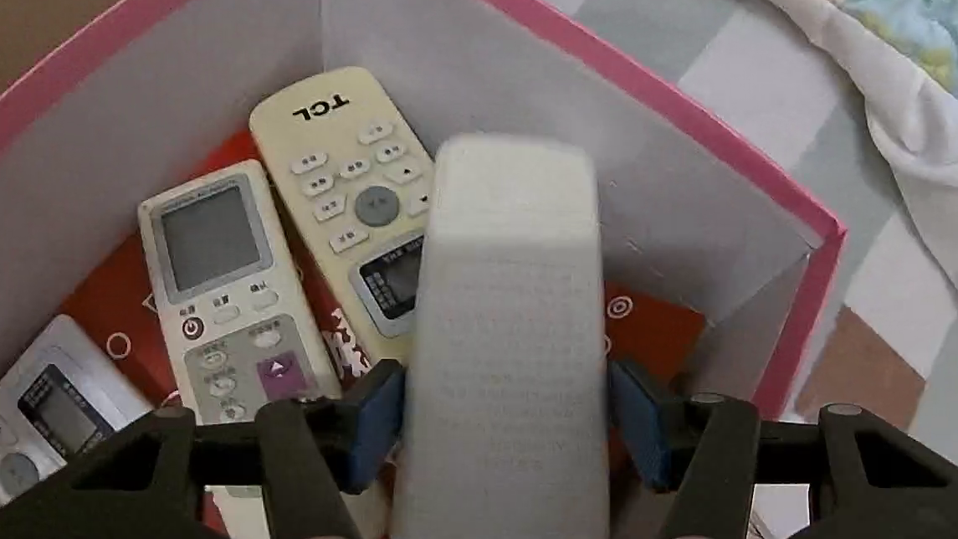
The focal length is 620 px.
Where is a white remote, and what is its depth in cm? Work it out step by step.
Position in the image: (504, 404)
Edges: (415, 340), (603, 343)
Size in pixels = √((603 - 415)² + (343 - 340)²) = 188 px
Physical size ≈ 4.2 cm
Depth = focal length · physical size / size in pixels = 620 · 4.2 / 188 = 13.9 cm
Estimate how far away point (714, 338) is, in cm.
20.2
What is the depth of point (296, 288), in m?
0.197
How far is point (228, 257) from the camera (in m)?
0.197
